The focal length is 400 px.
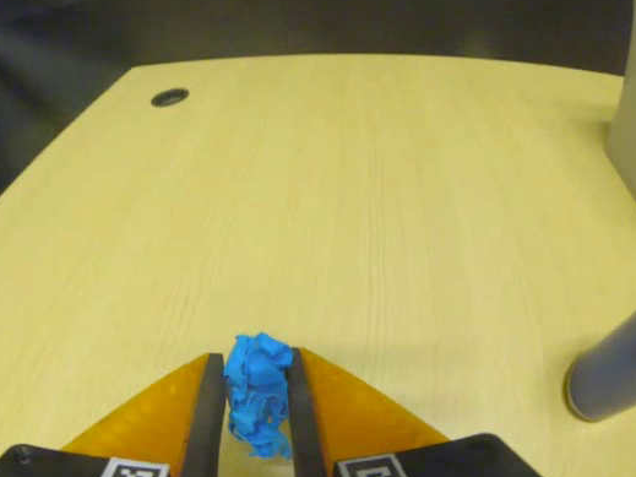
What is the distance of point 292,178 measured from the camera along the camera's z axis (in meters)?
0.365

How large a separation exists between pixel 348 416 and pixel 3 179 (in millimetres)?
1071

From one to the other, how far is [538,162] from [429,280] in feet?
0.802

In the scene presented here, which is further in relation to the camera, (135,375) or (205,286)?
(205,286)

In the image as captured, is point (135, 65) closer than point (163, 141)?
No

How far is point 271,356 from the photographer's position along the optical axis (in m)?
0.135

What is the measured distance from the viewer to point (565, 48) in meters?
0.558

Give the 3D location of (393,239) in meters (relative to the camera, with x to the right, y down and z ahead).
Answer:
(0.062, 0.002, 0.318)

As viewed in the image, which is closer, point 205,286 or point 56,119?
point 205,286

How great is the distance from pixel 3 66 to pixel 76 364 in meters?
0.822

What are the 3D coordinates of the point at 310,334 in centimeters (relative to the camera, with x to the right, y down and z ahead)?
(-0.3, 7.1, 25.0)

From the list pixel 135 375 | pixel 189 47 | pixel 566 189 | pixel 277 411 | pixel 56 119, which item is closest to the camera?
pixel 277 411

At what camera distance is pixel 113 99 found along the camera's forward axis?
0.528 meters

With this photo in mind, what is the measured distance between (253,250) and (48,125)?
0.763m

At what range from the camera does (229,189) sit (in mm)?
358

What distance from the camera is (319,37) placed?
23.21 inches

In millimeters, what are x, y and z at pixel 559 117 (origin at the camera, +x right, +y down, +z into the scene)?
(360, -177, 467)

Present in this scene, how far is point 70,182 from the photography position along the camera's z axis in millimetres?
377

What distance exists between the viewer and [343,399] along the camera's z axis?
4.35 inches

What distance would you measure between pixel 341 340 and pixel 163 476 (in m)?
0.193

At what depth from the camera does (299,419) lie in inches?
3.89

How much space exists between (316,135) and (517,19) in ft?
1.581

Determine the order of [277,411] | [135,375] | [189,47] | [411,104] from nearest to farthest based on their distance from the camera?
[277,411] < [135,375] < [411,104] < [189,47]
